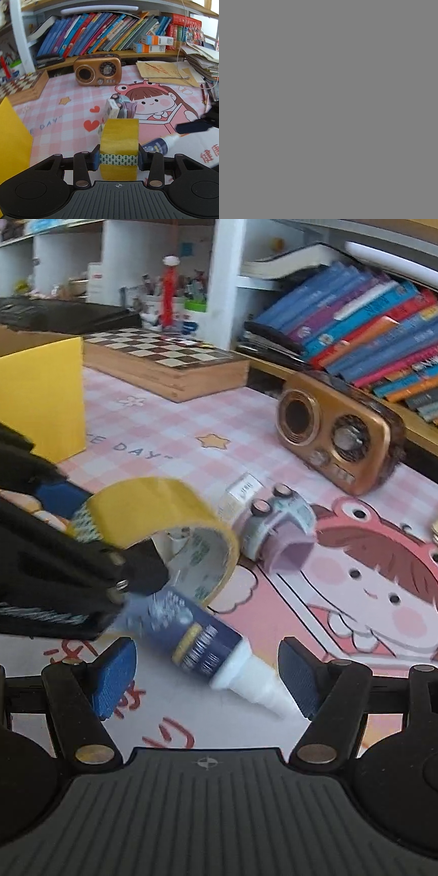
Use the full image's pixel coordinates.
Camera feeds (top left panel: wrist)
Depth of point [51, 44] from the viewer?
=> Estimated at 45.7 centimeters.
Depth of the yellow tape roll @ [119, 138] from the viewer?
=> Estimated at 12.8 centimeters.
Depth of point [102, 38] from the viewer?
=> Estimated at 48.1 centimeters.
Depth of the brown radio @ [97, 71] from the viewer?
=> Estimated at 33.9 centimeters.
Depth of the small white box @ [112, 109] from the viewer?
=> Estimated at 21.5 centimeters.
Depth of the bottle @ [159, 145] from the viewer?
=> Estimated at 17.4 centimeters.
